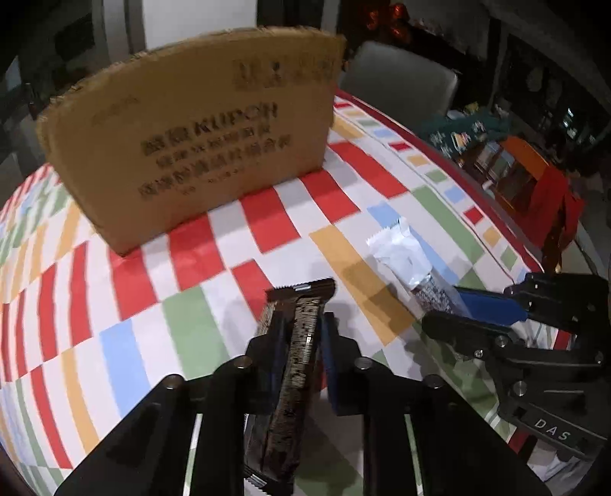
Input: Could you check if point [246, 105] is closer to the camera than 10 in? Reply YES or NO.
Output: YES
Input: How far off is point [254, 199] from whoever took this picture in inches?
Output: roughly 8.6 in
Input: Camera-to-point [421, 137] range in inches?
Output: roughly 20.5 in
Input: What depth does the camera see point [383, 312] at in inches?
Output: roughly 6.7 in
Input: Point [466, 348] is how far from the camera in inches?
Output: roughly 3.5 in
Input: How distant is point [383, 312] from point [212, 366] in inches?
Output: roughly 5.2 in
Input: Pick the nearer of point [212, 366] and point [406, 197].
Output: point [212, 366]
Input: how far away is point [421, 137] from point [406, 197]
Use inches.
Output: roughly 17.2 in
